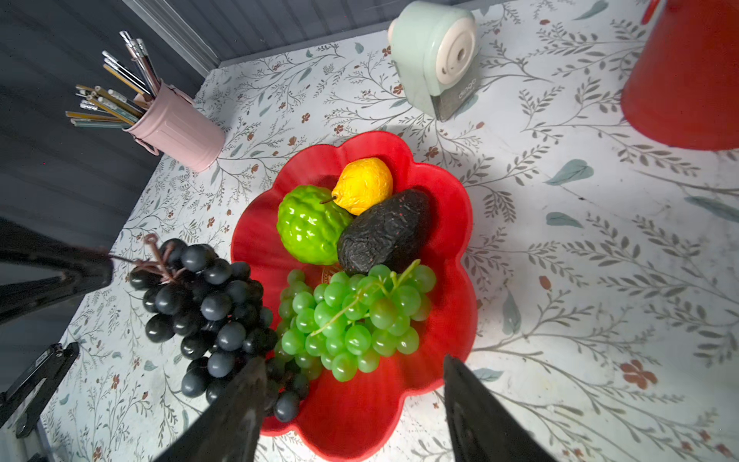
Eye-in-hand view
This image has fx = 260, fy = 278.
Is the lime-green knobbly ball located at (311,223) at a distance of less than 9 centimeters from the tips of the gripper fingers? Reply YES or NO.
NO.
Q: how far are the fingertips from the fruit bowl located at (345,424), in centimetres? Tell me briefly.
12.2 centimeters.
How far do the fingertips need to slide left or right to match up with the small yellow fruit located at (363,188), in centimetres? Tell me briefly.
0.9 centimeters to the right or so.
